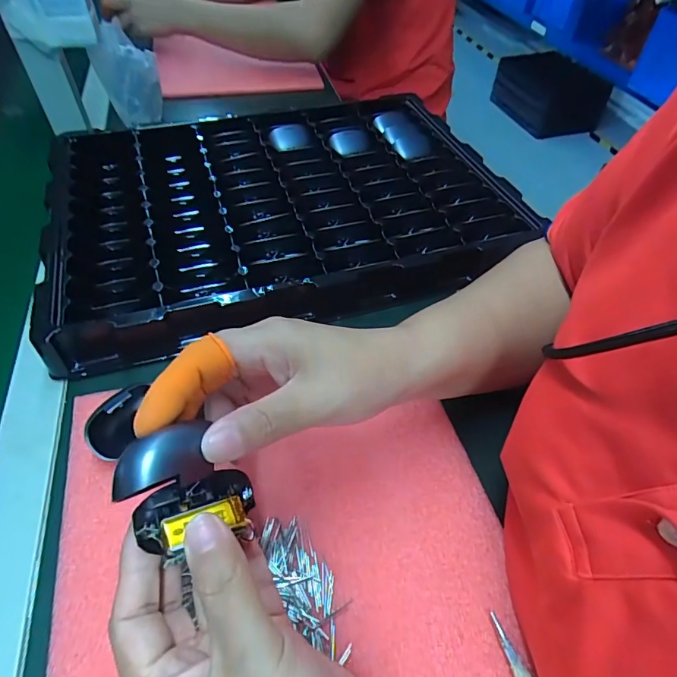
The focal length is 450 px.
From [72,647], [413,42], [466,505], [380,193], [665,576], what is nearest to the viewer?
[665,576]

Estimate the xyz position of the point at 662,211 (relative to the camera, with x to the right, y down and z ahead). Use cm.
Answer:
(14.7, -5.8, 20.6)

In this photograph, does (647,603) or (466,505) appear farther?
(466,505)

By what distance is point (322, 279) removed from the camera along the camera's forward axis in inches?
15.25

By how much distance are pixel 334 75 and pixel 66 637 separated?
3.286 ft

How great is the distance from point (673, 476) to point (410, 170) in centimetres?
42.8

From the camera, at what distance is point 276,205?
469mm

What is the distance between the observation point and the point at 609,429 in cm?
19.4

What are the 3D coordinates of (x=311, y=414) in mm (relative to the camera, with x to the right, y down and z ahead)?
(-13, 37, 220)

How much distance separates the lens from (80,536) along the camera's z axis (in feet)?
0.903

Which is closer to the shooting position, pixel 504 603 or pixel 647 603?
pixel 647 603

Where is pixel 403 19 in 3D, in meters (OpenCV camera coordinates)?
(0.127, -0.622, 0.885)

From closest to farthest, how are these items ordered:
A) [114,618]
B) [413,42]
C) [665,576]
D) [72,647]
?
1. [665,576]
2. [114,618]
3. [72,647]
4. [413,42]

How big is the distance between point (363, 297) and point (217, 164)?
24.1cm

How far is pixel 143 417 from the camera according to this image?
0.209 meters

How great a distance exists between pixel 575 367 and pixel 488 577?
0.142 metres

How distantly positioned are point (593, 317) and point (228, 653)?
215 mm

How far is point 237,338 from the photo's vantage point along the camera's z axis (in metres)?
0.226

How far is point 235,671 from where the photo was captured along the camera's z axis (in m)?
0.160

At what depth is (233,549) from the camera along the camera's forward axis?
0.187 m

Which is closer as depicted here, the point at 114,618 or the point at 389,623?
the point at 114,618

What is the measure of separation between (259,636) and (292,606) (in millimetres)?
95

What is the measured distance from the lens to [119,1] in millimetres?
736
